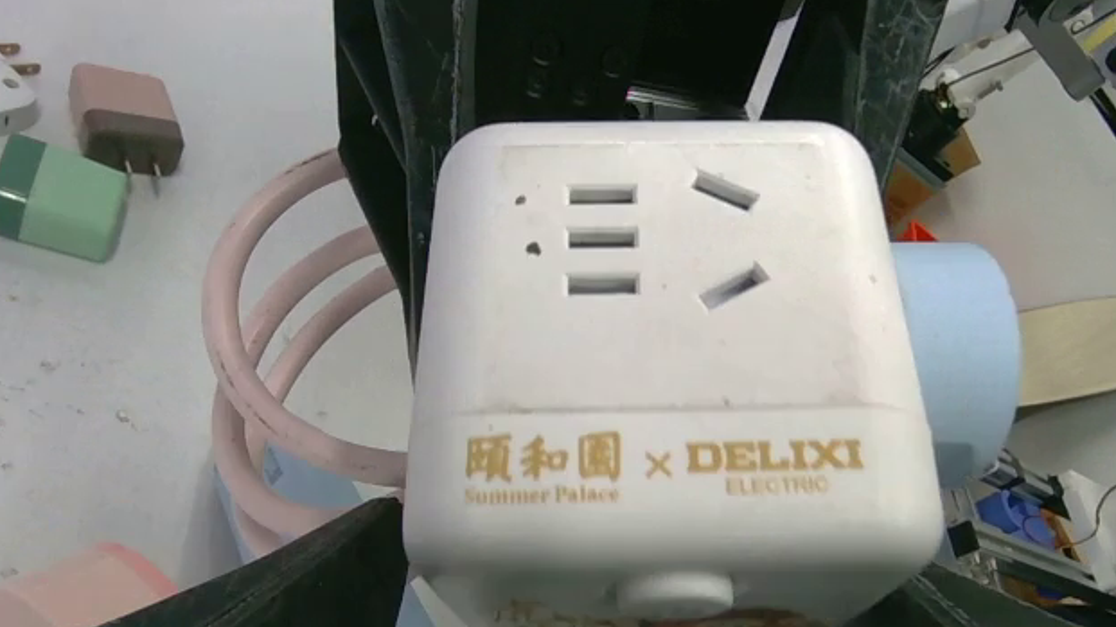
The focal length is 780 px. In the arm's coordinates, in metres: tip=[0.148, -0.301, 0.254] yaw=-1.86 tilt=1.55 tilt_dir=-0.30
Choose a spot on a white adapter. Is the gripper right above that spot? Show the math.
White adapter: at (673, 489)
Where the gripper would land: (607, 514)
Error right in the picture ≈ -0.034 m (as if seen from straight overhead; perspective puts the point's pixel right of the landing spot)
Error up in the picture ≈ -0.037 m (as if seen from straight overhead; perspective puts the point's pixel above the landing spot)
Picture right, in the arm's axes = (cos(yaw), sin(yaw)) = (cos(-1.86), sin(-1.86)) = (-0.285, -0.958)
Picture up, in the arm's axes = (-sin(yaw), cos(yaw)) = (0.958, -0.285)
Move = error right × picture right + error up × picture up = -0.034 × (-0.285, -0.958) + (-0.037) × (0.958, -0.285) = (-0.026, 0.043) m
Target = tip + move = (0.148, -0.301) + (-0.026, 0.043) = (0.122, -0.258) m
Length of the move = √((-0.026)² + 0.043²) = 0.050 m
Lined up (within 0.02 m)? 0.050 ≥ 0.02, so no
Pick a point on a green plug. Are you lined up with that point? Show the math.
Green plug: at (58, 193)
Where the gripper would land: (607, 514)
Error right in the picture ≈ -0.149 m
Error up in the picture ≈ 0.205 m
Picture right, in the arm's axes = (cos(yaw), sin(yaw)) = (cos(-1.86), sin(-1.86)) = (-0.285, -0.958)
Picture up, in the arm's axes = (-sin(yaw), cos(yaw)) = (0.958, -0.285)
Move = error right × picture right + error up × picture up = -0.149 × (-0.285, -0.958) + 0.205 × (0.958, -0.285) = (0.239, 0.084) m
Target = tip + move = (0.148, -0.301) + (0.239, 0.084) = (0.387, -0.217) m
Length of the move = √(0.239² + 0.084²) = 0.253 m
Lined up (within 0.02 m)? 0.253 ≥ 0.02, so no
